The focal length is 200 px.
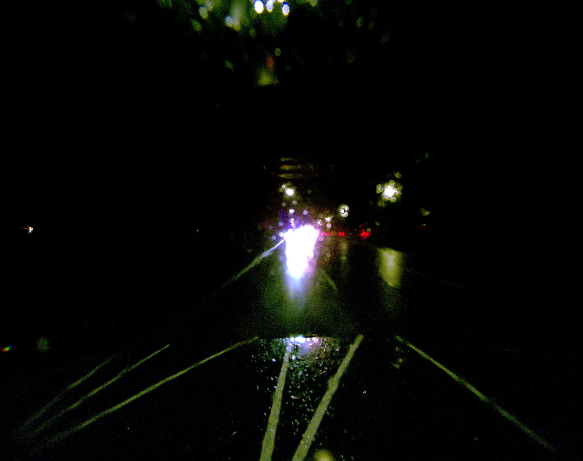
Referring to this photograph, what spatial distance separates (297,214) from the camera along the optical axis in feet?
189

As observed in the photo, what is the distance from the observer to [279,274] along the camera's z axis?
7792 mm

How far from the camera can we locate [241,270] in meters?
7.92

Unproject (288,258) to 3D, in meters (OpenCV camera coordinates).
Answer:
(-0.26, 1.54, 12.06)

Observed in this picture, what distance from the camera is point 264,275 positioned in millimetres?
7729

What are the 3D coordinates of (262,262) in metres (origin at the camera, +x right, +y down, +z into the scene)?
(-1.69, 1.64, 11.34)

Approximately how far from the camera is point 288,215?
59.1 m

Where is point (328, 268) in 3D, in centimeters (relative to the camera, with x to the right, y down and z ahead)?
(154, 156, 892)

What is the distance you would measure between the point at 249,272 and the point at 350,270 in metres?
4.19

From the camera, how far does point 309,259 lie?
39.5 feet

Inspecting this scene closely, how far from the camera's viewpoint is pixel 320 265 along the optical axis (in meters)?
9.73

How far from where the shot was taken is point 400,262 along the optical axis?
9.90 m

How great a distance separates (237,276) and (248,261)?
10.2 feet

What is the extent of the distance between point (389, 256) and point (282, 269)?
23.0ft

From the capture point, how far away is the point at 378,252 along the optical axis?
14.2m

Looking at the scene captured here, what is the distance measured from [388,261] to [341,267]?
2.91 m
